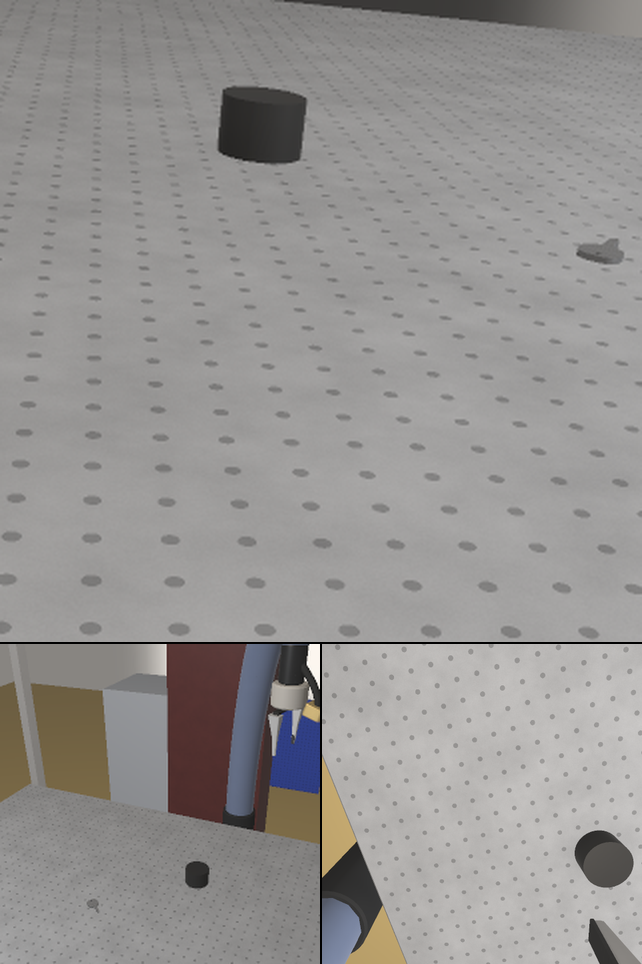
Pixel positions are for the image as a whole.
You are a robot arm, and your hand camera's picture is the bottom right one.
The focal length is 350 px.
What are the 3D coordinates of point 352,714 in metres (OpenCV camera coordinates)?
(-0.137, -0.094, 0.366)

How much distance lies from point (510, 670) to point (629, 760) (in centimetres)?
15.9

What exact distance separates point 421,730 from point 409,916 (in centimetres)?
22.6

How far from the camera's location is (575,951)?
44.1 centimetres

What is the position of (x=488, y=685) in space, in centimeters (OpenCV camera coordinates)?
(0.7, -12.1, 35.9)

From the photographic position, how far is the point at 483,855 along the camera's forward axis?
1.338 ft

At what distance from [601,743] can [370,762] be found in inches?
9.81

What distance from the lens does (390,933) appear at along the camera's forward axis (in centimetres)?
152.8

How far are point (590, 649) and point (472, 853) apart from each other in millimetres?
249

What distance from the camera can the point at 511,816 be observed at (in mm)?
395

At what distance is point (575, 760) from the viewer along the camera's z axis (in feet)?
1.244

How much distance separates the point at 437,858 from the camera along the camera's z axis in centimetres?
40.9

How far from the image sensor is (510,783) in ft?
1.265

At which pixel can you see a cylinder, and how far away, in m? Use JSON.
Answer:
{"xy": [603, 858], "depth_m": 0.369}

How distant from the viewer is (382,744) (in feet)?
1.229
